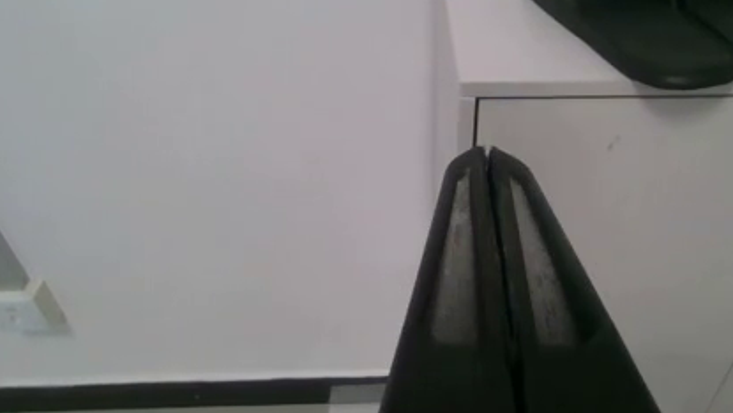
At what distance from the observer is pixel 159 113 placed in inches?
24.70

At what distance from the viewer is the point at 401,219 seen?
2.298 feet

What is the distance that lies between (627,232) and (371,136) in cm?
33.0

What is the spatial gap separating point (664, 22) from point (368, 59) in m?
0.314

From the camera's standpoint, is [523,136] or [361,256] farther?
[361,256]

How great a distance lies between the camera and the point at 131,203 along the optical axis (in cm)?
70.3

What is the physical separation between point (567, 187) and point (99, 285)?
25.84 inches

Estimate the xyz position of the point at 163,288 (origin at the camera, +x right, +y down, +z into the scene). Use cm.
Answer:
(-26.1, 10.6, 79.1)

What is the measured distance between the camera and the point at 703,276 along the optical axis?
387 mm

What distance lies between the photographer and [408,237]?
71.7 centimetres

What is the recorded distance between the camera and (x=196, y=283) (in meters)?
0.782

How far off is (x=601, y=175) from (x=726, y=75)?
0.283ft

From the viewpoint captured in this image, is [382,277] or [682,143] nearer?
[682,143]

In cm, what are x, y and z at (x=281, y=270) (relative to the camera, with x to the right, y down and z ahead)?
(-10.7, 8.2, 76.3)

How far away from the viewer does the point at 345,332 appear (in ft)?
2.755

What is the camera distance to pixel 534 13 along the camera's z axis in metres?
0.364

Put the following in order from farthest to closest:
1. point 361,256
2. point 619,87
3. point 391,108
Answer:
1. point 361,256
2. point 391,108
3. point 619,87

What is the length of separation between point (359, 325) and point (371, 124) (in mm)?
332

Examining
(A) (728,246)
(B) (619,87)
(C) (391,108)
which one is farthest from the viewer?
(C) (391,108)

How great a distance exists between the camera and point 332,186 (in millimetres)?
673

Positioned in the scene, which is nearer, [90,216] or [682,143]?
[682,143]

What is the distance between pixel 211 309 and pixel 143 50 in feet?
1.218

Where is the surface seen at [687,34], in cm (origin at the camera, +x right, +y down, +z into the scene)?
(18.1, -9.7, 30.2)
